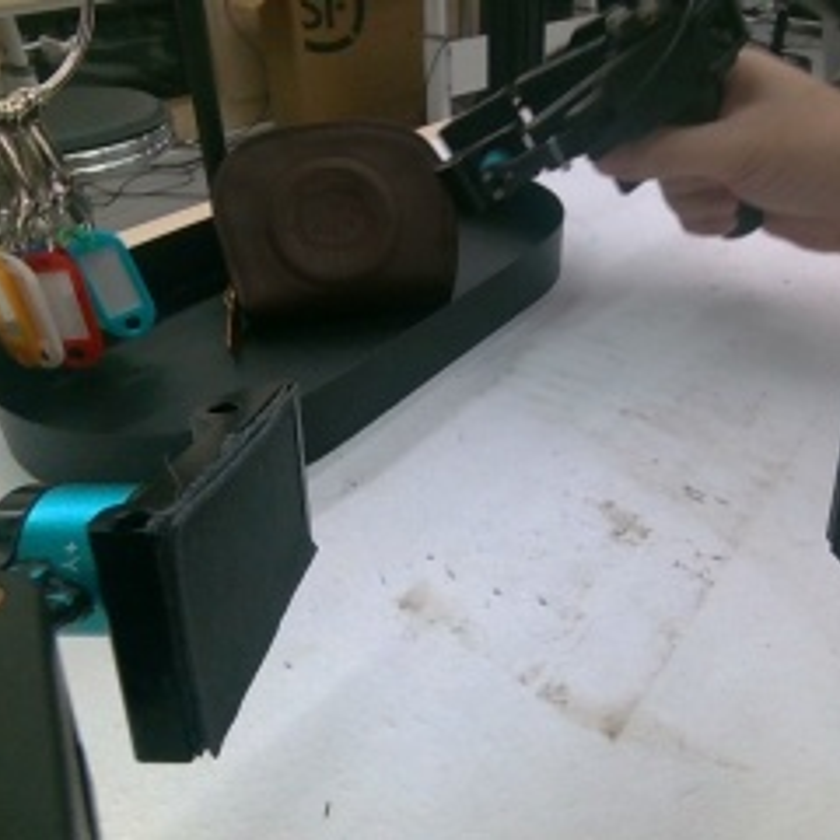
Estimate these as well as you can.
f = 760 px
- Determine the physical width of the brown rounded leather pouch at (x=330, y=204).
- 10.1 cm, roughly.
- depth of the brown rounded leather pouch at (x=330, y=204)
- Its depth is about 32.2 cm.
